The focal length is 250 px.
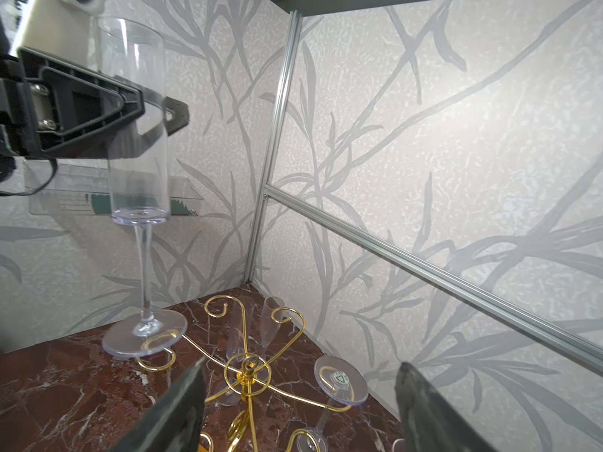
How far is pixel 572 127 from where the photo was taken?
18.46 inches

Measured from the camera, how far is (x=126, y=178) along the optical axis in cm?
20.3

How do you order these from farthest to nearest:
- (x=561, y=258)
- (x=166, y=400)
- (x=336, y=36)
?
1. (x=336, y=36)
2. (x=561, y=258)
3. (x=166, y=400)

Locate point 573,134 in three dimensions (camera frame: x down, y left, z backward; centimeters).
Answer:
(-15.5, -49.3, -47.0)

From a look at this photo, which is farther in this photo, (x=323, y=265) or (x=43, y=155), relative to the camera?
(x=323, y=265)

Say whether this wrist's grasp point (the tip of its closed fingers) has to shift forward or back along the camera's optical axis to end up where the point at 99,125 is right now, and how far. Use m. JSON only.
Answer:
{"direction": "forward", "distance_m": 0.089}

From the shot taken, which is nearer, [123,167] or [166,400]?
[166,400]

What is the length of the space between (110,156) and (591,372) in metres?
0.80

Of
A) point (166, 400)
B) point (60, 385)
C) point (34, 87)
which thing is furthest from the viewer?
point (60, 385)

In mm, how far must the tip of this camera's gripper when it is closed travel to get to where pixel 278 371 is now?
714

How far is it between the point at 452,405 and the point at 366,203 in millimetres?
523

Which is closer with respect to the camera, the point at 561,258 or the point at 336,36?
the point at 561,258

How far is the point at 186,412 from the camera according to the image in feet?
0.25

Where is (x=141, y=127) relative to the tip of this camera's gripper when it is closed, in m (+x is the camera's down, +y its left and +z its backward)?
(-0.122, 0.121, -0.102)

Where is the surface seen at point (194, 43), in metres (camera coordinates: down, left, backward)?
(-0.459, 0.289, -0.684)

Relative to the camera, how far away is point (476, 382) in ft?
1.95

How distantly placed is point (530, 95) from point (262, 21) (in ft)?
2.39

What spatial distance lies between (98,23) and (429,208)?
0.66m

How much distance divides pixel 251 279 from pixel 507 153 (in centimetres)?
95.3

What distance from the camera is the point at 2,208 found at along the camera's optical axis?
53.8 centimetres

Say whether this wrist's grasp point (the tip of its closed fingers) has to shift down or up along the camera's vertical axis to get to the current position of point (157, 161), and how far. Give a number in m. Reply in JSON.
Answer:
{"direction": "up", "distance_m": 0.101}

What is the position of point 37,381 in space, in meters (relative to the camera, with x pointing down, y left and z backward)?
(0.314, 0.568, -0.536)

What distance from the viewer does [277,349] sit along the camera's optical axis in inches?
31.16

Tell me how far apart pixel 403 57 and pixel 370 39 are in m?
0.12

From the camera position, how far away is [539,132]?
1.635 feet

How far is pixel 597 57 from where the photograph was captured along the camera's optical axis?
44.4 cm

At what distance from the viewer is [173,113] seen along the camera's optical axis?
0.22 meters
